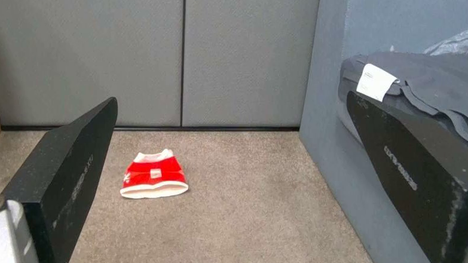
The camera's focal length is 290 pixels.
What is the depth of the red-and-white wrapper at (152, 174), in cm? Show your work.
True size ≈ 15.6 cm
Edges: (123, 179), (181, 170)
Apparent size = sqrt((181 - 123)^2 + (179 - 170)^2) = 59 px
Depth = focal length * true size / apparent size = 290 * 15.6 / 59 = 76.7 cm
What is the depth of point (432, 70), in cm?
57.0
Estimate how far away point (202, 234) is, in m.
0.683
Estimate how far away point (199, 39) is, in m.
0.909
